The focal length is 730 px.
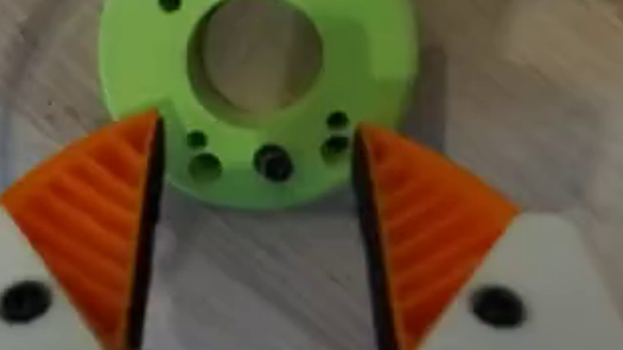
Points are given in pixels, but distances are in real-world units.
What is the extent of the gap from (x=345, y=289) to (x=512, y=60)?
9.2cm

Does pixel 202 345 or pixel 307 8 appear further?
pixel 202 345

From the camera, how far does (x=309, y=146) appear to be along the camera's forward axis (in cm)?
21.4

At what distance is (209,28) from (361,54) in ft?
0.156

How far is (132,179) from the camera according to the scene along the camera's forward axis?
17.6cm

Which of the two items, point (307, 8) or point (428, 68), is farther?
point (428, 68)

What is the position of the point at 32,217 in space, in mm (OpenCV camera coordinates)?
(-65, 10, 165)

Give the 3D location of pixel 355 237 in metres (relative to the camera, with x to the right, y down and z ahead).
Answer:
(0.014, 0.021, 0.245)

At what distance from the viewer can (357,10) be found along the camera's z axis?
204mm

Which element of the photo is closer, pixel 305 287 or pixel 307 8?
pixel 307 8

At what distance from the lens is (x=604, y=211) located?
0.245m

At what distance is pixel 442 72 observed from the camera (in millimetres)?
230

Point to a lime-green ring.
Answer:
[257, 48]

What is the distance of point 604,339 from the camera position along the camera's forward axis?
0.472 ft

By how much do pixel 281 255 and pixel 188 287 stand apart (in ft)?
0.111

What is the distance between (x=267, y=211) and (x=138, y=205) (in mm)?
75

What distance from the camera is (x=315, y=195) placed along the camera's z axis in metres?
0.240

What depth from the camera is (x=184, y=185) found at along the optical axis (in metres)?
0.216
